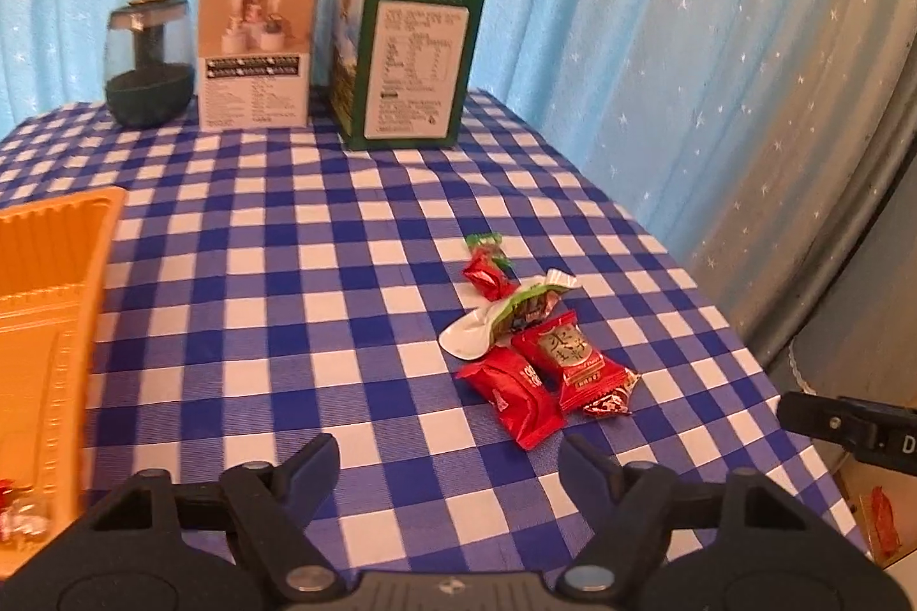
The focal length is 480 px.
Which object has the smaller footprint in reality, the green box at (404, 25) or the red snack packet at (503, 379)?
the red snack packet

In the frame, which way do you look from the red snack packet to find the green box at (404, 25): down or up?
up

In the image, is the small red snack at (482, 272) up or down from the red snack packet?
up

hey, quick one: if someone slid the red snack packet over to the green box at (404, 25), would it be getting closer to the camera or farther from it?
farther

